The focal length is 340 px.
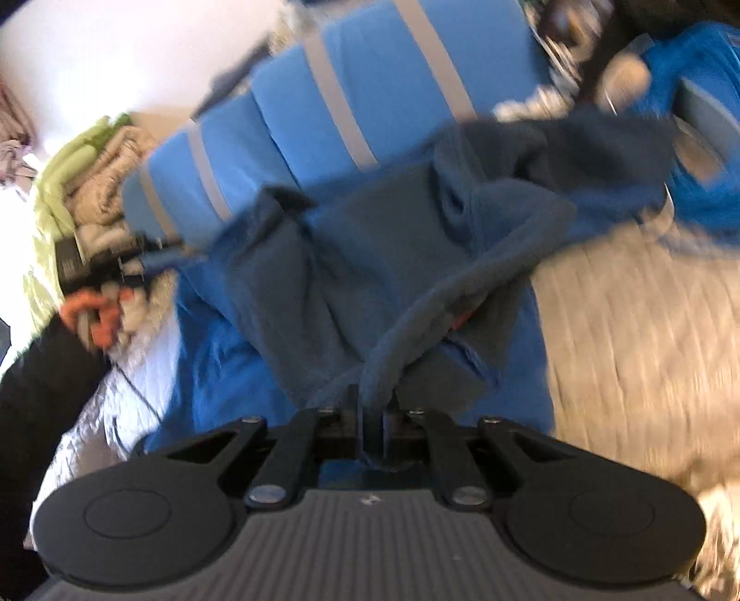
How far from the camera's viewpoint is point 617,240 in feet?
0.947

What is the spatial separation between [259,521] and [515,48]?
0.677 metres

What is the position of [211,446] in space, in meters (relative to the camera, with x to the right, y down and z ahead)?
(-0.039, 0.033, 0.075)

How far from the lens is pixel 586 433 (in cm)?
22.9

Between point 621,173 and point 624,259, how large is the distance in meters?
0.099

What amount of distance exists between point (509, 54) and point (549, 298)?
0.463 meters

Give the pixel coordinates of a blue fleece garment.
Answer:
[370,259]

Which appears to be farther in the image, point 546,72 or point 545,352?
point 546,72

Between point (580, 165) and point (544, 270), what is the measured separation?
0.135 metres

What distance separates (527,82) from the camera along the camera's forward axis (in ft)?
1.494

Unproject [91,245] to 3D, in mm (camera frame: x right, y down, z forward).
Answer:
(-829, -205, 760)

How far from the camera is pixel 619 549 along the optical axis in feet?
0.110

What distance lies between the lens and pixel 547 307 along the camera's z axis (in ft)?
0.952

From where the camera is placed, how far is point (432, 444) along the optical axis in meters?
0.077

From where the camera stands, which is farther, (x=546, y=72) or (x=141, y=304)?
(x=141, y=304)

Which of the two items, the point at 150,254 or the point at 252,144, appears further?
the point at 252,144

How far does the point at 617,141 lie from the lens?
0.265 metres

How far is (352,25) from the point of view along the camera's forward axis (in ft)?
1.595
